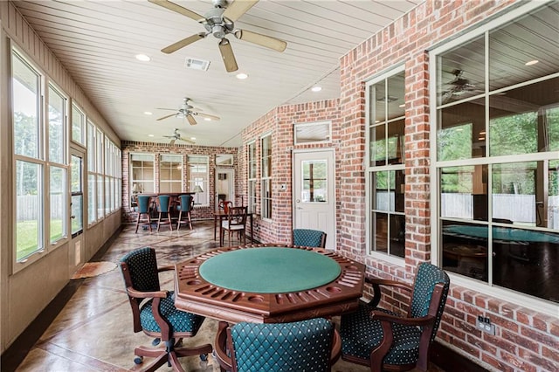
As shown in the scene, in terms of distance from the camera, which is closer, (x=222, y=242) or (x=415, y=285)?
(x=415, y=285)

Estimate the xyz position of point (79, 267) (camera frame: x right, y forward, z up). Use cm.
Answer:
(-328, 428, -134)

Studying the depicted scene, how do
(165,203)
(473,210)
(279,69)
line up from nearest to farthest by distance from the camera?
(473,210), (279,69), (165,203)

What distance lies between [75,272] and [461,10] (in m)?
5.69

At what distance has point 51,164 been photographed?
10.3 feet

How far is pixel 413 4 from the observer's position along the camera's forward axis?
2.32m

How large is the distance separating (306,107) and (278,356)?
15.2ft

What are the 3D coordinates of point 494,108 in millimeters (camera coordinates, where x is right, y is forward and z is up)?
(1602, 1939, 575)

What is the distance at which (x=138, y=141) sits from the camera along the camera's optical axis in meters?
9.65

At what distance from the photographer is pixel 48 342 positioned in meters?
2.33

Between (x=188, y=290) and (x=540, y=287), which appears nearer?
(x=188, y=290)

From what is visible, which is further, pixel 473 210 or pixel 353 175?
pixel 353 175

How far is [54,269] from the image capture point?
320 centimetres

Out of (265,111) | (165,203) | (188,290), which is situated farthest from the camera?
(165,203)

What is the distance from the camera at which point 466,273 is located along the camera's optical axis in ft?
7.01

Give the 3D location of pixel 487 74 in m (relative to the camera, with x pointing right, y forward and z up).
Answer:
(1.56, 1.95, 0.83)

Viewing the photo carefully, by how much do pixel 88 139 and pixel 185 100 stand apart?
209cm

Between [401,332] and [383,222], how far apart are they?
136 cm

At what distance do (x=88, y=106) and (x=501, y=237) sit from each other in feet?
20.6

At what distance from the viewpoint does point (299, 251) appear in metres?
2.44

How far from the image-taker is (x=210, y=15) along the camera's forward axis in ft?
6.95

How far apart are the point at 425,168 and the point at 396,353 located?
5.01 feet

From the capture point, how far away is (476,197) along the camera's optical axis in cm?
206
